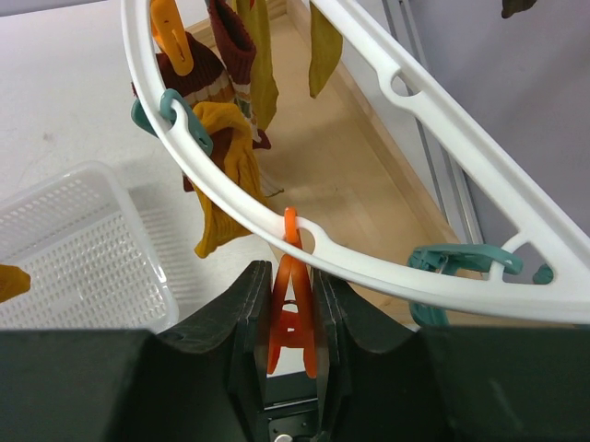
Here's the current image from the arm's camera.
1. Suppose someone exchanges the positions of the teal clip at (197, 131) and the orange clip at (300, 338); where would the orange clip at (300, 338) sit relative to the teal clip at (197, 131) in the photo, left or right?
left
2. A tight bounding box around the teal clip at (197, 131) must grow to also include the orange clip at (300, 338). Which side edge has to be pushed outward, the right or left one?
right
